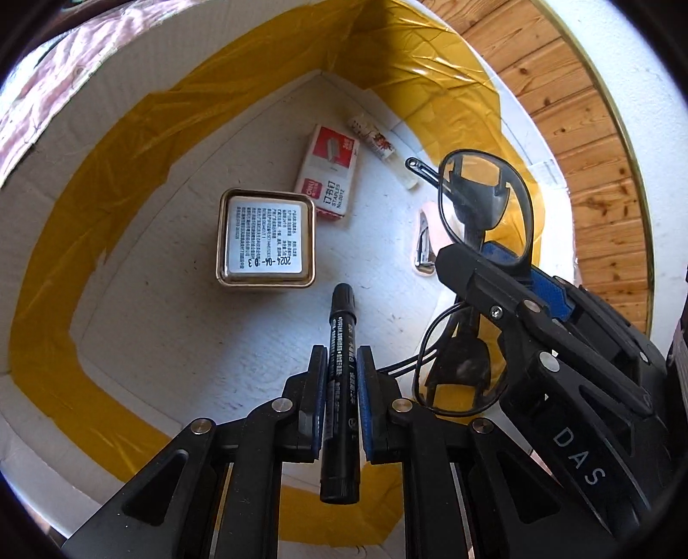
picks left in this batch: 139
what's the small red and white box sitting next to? It's next to the square tin with the white label.
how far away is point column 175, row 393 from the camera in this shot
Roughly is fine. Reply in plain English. The estimated depth of point column 175, row 393 from the camera is 13 centimeters.
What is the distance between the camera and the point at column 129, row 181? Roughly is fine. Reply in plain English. The camera is separated from the point at column 129, row 181 by 9 centimeters.
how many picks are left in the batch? 139 picks
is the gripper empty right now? No, it's holding a black marker.
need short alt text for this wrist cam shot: Gripper holding a black marker over a taped white bin
